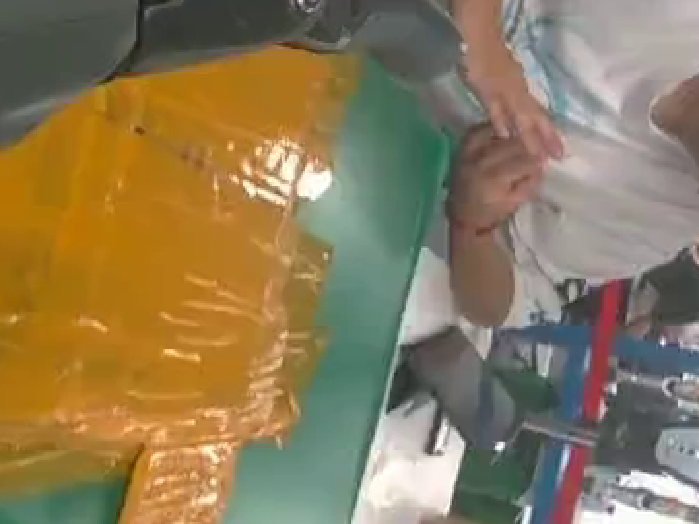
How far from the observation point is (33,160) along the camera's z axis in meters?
0.335

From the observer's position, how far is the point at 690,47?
809 mm

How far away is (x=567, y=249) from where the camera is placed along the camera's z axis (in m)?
1.010

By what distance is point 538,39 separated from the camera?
0.877 m

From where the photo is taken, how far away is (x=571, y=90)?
882mm

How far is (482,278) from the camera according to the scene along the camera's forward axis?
102.1cm

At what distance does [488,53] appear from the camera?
2.679 ft

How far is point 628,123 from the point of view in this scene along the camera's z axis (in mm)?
877

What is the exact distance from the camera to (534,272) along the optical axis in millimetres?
1046
